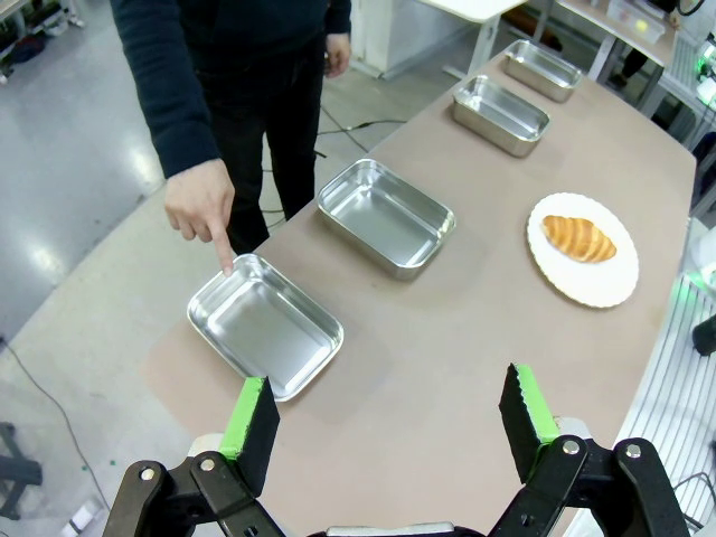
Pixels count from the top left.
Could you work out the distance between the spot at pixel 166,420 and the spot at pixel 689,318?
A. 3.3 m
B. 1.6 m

B

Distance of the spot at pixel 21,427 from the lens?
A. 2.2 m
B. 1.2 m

B

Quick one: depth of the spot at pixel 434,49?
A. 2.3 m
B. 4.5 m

A

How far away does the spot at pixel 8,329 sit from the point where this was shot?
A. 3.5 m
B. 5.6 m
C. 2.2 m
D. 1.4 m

D

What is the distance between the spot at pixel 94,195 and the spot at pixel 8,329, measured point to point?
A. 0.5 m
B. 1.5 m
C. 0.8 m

C

